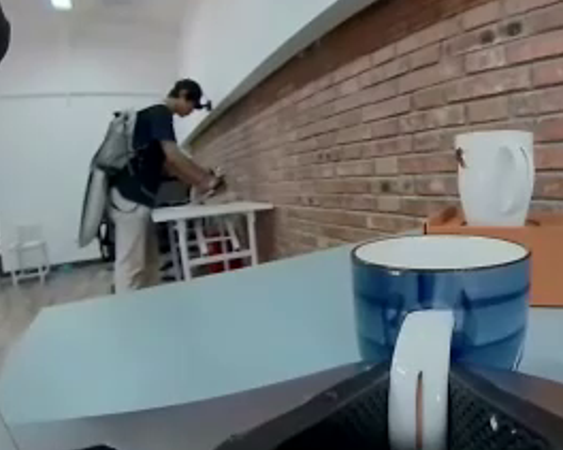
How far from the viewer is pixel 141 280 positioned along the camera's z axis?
195.4 centimetres

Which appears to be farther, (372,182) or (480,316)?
(372,182)

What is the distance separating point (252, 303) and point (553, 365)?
0.944 ft

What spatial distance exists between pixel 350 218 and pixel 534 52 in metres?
0.80

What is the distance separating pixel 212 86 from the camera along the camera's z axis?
241.1 cm

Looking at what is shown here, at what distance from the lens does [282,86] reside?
1.56 meters

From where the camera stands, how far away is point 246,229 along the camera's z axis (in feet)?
6.14

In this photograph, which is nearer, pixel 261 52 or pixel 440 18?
pixel 440 18

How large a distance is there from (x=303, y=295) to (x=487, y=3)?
2.367 feet

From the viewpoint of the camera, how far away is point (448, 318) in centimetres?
9.8

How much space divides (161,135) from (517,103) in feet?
5.97

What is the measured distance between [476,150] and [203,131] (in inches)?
139.02

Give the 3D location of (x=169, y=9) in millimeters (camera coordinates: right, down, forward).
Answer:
(-1606, -2634, 3843)

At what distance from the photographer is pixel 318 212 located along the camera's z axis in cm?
135.3

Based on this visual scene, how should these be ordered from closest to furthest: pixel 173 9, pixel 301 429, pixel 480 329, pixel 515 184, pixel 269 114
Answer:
pixel 301 429 < pixel 480 329 < pixel 515 184 < pixel 269 114 < pixel 173 9

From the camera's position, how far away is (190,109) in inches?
84.83

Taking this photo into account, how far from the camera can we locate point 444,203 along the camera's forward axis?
2.371 ft

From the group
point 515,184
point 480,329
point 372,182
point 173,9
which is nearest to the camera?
point 480,329

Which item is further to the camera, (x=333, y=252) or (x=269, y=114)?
(x=269, y=114)

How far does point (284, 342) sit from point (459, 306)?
0.604 ft

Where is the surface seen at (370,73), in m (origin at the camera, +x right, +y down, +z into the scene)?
(0.254, -0.485, 0.938)

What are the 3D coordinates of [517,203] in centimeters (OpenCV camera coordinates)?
(19.2, -1.7, 21.6)

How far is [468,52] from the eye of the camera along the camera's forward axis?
0.59 meters
